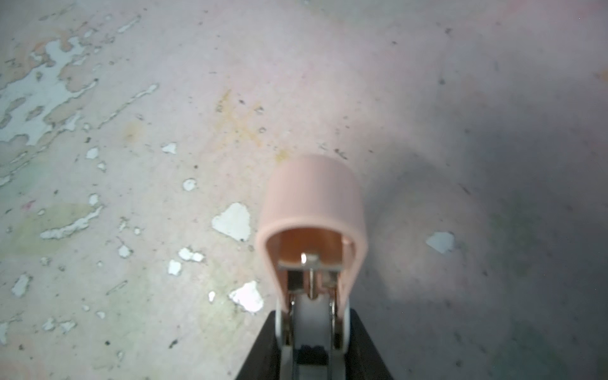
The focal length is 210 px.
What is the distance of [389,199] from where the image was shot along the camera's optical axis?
10.2 centimetres

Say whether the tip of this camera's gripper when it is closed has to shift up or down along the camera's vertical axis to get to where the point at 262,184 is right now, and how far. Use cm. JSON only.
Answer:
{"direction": "up", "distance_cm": 5.7}

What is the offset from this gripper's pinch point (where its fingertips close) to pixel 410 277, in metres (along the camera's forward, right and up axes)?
(0.003, 0.047, 0.017)

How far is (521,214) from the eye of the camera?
0.10 metres

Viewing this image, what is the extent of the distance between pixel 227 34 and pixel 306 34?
0.04m

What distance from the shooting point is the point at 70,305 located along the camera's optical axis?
11.3 centimetres

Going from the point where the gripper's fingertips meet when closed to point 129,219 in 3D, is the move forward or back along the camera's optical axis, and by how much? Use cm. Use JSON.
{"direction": "forward", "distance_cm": 2.1}

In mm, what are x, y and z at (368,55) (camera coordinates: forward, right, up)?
(112, 31, 70)

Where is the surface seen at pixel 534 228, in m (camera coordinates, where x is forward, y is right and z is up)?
(0.095, 0.100, -0.012)

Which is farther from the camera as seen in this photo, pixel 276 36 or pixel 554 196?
pixel 276 36

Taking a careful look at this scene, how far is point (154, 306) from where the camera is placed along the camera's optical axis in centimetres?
10.8

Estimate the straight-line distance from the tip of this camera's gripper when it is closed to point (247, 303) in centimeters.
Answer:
3.0

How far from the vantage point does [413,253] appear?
0.10 meters

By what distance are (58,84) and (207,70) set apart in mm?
96

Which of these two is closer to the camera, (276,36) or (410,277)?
(410,277)

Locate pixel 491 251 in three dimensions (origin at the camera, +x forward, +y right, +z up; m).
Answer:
(0.095, 0.081, -0.022)

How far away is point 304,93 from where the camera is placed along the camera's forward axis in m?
0.11

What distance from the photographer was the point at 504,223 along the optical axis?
96 millimetres

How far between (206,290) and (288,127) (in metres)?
0.09

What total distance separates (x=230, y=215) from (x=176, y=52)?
9.6cm

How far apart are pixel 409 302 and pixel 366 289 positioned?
19 mm

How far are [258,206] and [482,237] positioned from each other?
0.10m

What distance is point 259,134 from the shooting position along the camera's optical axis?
113 millimetres

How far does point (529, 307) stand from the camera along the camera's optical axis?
91mm
